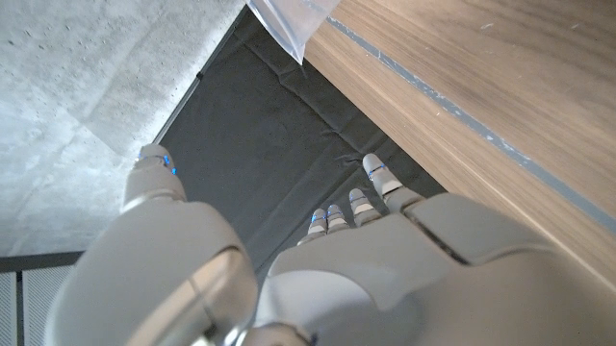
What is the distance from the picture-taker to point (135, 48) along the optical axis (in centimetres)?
77.7

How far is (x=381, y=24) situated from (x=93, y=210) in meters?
1.522

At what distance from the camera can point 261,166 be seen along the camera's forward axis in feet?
2.182

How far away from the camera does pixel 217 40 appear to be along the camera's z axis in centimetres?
90.8

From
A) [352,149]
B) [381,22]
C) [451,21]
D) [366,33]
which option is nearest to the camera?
[451,21]

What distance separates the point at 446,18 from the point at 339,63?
292 mm

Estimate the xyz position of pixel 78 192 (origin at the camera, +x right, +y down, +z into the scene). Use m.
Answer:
(-1.071, 0.061, 1.020)

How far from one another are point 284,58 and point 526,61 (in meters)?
0.689

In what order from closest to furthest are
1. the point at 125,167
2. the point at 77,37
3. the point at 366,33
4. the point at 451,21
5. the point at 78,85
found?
the point at 451,21 → the point at 366,33 → the point at 77,37 → the point at 78,85 → the point at 125,167

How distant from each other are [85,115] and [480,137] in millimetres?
1210

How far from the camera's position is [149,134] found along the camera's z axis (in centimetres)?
101.5

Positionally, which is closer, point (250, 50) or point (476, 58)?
point (476, 58)

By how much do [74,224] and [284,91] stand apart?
130.5 centimetres

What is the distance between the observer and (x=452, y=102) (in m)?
0.219

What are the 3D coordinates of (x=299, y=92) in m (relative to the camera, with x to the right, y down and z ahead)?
(-0.011, -0.242, 0.656)

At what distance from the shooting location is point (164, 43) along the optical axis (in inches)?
32.05

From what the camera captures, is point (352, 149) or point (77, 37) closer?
point (352, 149)

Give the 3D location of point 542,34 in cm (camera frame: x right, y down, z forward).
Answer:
(12.9, -7.2, 11.6)

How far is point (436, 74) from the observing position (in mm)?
209

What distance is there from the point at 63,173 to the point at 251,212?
93.4 centimetres

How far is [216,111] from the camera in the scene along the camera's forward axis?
82.3 cm

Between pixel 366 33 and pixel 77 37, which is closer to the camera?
pixel 366 33

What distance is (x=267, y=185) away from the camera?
0.638 metres
